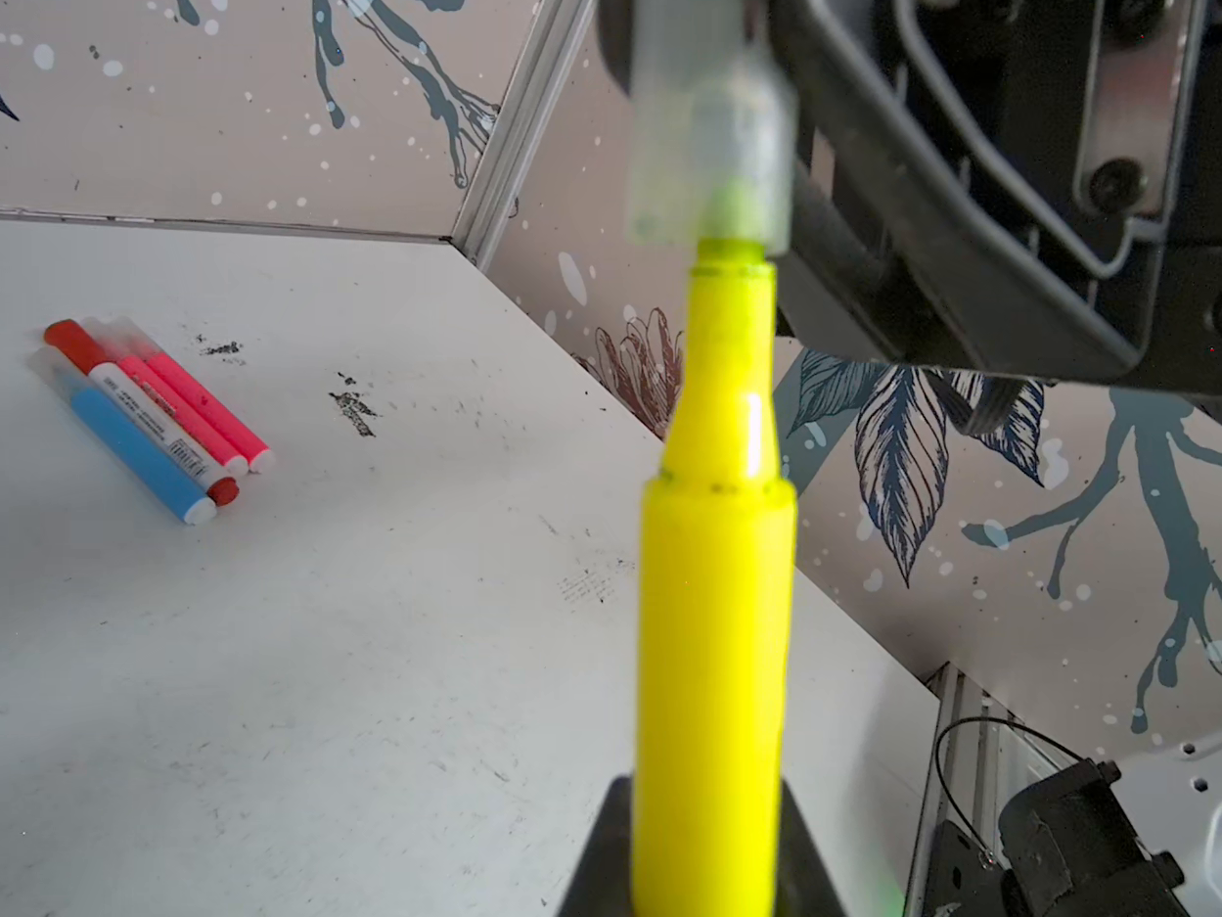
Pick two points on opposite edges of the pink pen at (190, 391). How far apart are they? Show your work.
Real size: about 13.6 cm
Edges: (117, 319), (269, 468)
Size in pixels = sqrt((269 - 117)^2 + (468 - 319)^2) = 213 px
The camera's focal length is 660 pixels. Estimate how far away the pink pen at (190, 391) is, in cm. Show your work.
Distance = focal length * real size / size in pixels = 660 * 13.6 / 213 = 42.1 cm
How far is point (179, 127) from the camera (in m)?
0.531
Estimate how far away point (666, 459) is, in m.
0.064
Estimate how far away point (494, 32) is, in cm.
70.2
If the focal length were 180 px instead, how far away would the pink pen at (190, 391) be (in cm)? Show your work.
Distance = focal length * real size / size in pixels = 180 * 13.6 / 213 = 11.5 cm
